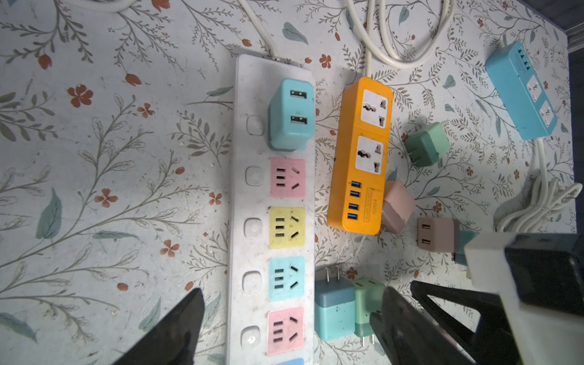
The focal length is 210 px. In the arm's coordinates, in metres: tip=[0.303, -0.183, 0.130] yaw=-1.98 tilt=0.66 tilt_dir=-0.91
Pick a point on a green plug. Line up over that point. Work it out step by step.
Green plug: pixel (426, 144)
Where the gripper would land: (256, 255)
Gap right in the image ≈ 0.214 m
Gap up in the image ≈ 0.110 m
Image right, in the arm's axes = (cos(yaw), sin(yaw)) = (cos(-1.98), sin(-1.98)) = (-0.398, -0.917)
Image up, in the arm's axes = (-sin(yaw), cos(yaw)) = (0.917, -0.398)
Move = gap right × image right + gap up × image up = 0.214 × (-0.398, -0.917) + 0.110 × (0.917, -0.398) = (0.016, -0.240) m
Goal = tip + move = (0.303, -0.183) + (0.016, -0.240) = (0.319, -0.423) m
Distance to move = √(0.016² + (-0.240)²) = 0.241 m
Lined up already (within 0.02 m)? 0.241 ≥ 0.02, so no
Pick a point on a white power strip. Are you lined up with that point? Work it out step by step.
White power strip: pixel (252, 202)
Where the gripper would land: (256, 255)
Gap right in the image ≈ -0.004 m
Gap up in the image ≈ 0.042 m
Image right, in the arm's axes = (cos(yaw), sin(yaw)) = (cos(-1.98), sin(-1.98)) = (-0.398, -0.917)
Image up, in the arm's axes = (-sin(yaw), cos(yaw)) = (0.917, -0.398)
Move = gap right × image right + gap up × image up = -0.004 × (-0.398, -0.917) + 0.042 × (0.917, -0.398) = (0.040, -0.013) m
Goal = tip + move = (0.303, -0.183) + (0.040, -0.013) = (0.343, -0.196) m
Distance to move = √(0.040² + (-0.013)²) = 0.042 m
Lined up (within 0.02 m)? 0.042 ≥ 0.02, so no
